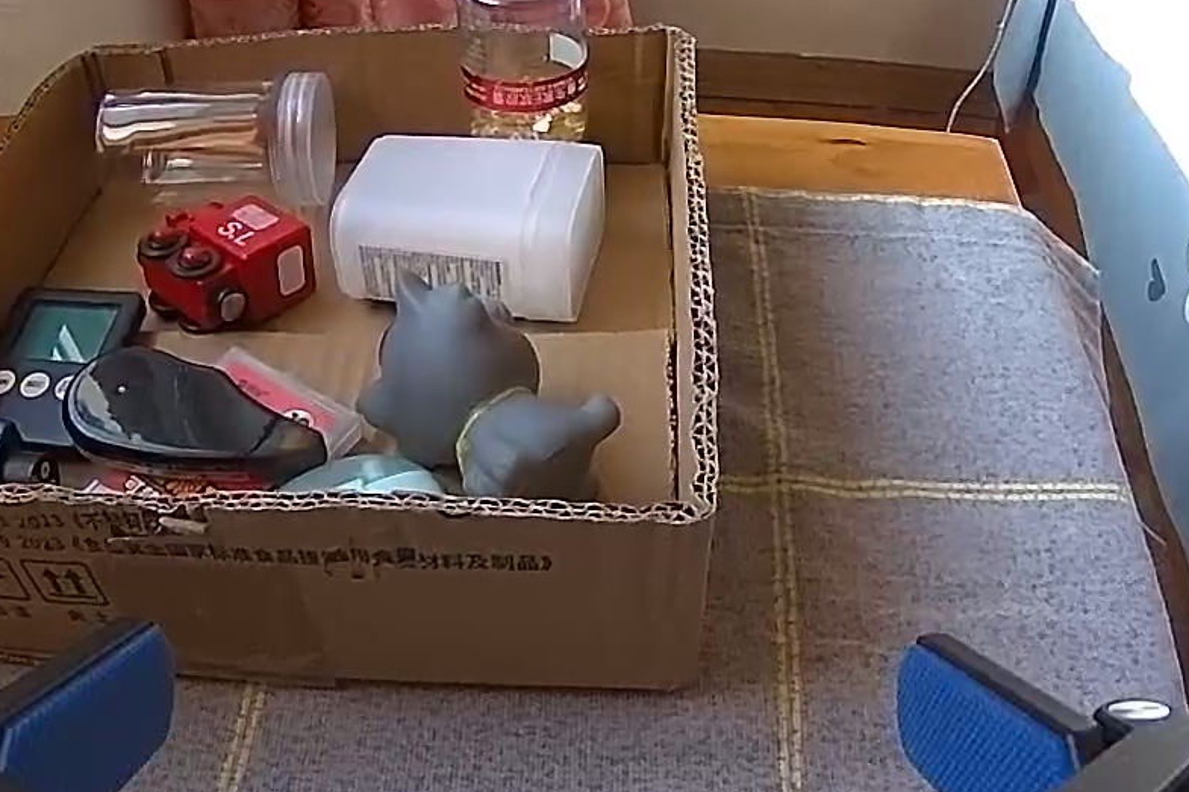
If the wrist camera were aimed at the red toy vehicle, which way should it pan to aim at the white bottle located at (505, 220), left or right?
right
Which side of the image is free of the red toy vehicle, left or right?
right
